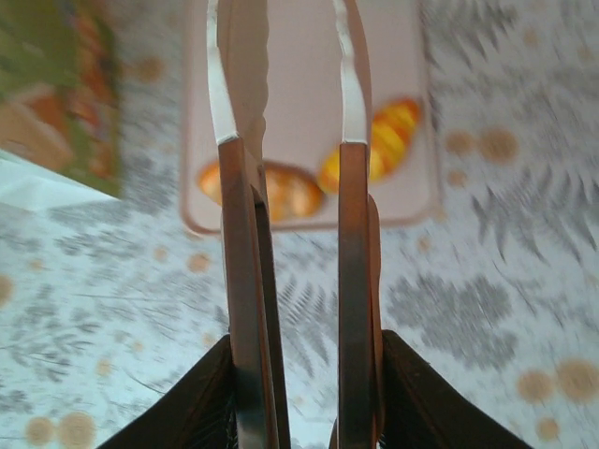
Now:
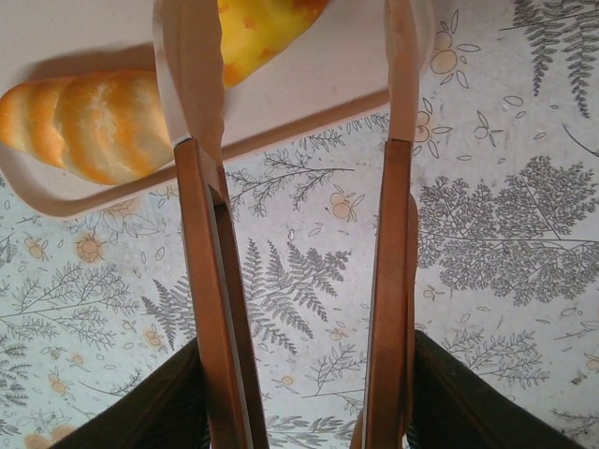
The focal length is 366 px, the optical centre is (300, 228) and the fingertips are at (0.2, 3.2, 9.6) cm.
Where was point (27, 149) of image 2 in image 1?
[211, 194]
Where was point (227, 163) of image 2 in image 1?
[312, 234]
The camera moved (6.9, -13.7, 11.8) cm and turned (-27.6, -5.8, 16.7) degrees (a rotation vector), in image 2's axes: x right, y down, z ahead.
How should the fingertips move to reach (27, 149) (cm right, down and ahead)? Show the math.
Match in image 1: (211, 194)
Lens distortion: small
Without the rotation = (211, 194) rotated by (27.6, 5.8, -16.7) degrees = (204, 25)
Parallax in x = 204 - 27 = 177 px
Pixels from centre = 204 - 300 = -96 px
Depth = (focal length * move right - pixels from centre * move ahead) / parallax = (366 * 6.9 - (-96) * 11.8) / 177 = (2525.4 - (-1132.8)) / 177 = 3658.2 / 177 = 20.7 cm
Right of the camera: about -15.7 cm
Down from the camera: about -4.5 cm
From the fingertips = (right, down, depth) - fingertips = (-15.7, -4.5, 20.7) - (0.2, 3.2, 9.6) = (-15.9, -7.7, 11.1) cm
Between the fingers? no
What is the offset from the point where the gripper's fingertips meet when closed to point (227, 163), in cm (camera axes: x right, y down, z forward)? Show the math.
Match in image 1: (312, 234)
Lens distortion: small
Without the rotation = (312, 234) rotated by (27.6, 5.8, -16.7) degrees = (326, 36)
Parallax in y = 36 - 163 = -127 px
Pixels from centre = 36 - 228 = -192 px
Depth = (focal length * move down - pixels from centre * move ahead) / parallax = (366 * (-13.7) - (-192) * 11.8) / (-127) = (-5014.2 - (-2265.6)) / (-127) = -2748.6 / (-127) = 21.6 cm
Right of the camera = (x - centre x) * depth / focal length = (227 - 300) * 21.6 / 366 = -4.3 cm
Down from the camera = (y - centre y) * depth / focal length = (163 - 228) * 21.6 / 366 = -3.8 cm
From the fingertips = (right, down, depth) - fingertips = (-4.3, -3.8, 21.6) - (0.2, 3.2, 9.6) = (-4.5, -7.0, 12.0) cm
Between the fingers? no
